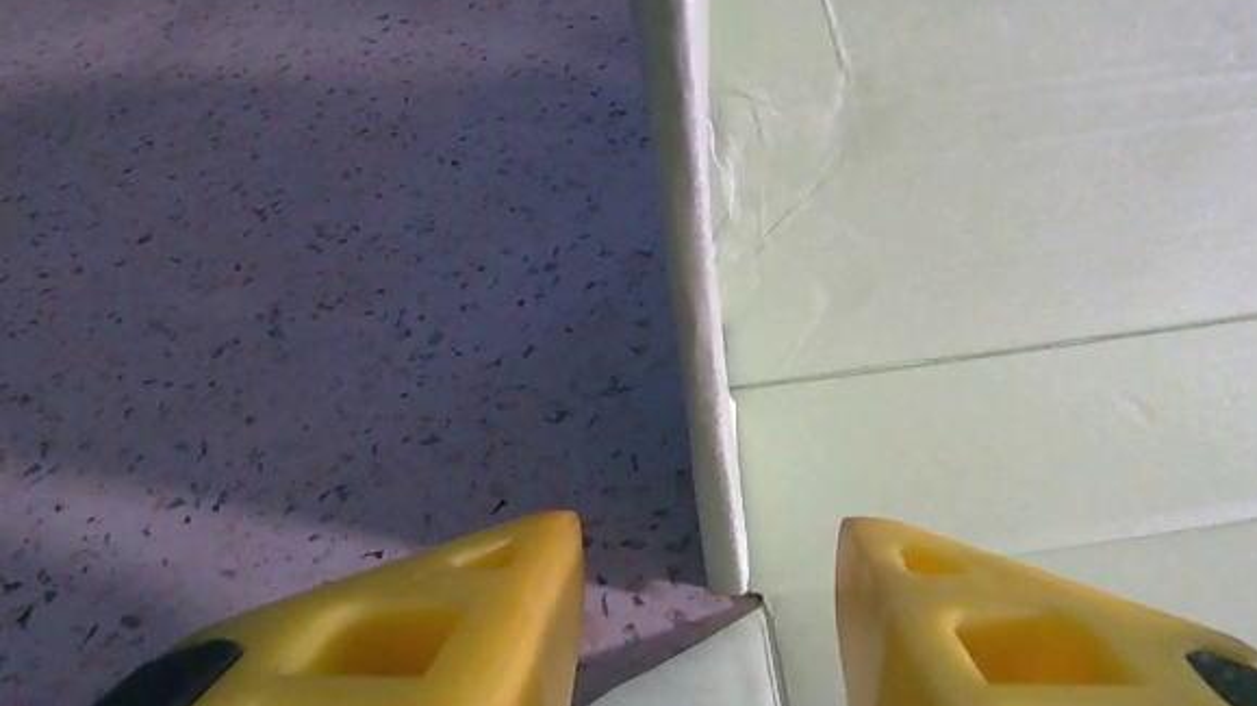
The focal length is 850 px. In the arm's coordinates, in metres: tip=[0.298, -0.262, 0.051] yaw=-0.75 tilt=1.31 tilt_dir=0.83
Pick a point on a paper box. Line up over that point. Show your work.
Paper box: at (1014, 53)
Where the gripper would land: (723, 703)
Error right in the picture: about 0.042 m
Error up in the picture: about 0.052 m
Picture right, in the arm's axes = (cos(yaw), sin(yaw)) = (cos(-0.75), sin(-0.75)) = (0.732, -0.682)
Picture up, in the arm's axes = (-sin(yaw), cos(yaw)) = (0.682, 0.732)
Move = error right * picture right + error up * picture up = 0.042 * (0.732, -0.682) + 0.052 * (0.682, 0.732) = (0.066, 0.009) m
Target = tip + move = (0.298, -0.262) + (0.066, 0.009) = (0.364, -0.253) m
Distance to move = sqrt(0.066^2 + 0.009^2) = 0.067 m
Lined up already (within 0.02 m)? 0.067 >= 0.02, so no
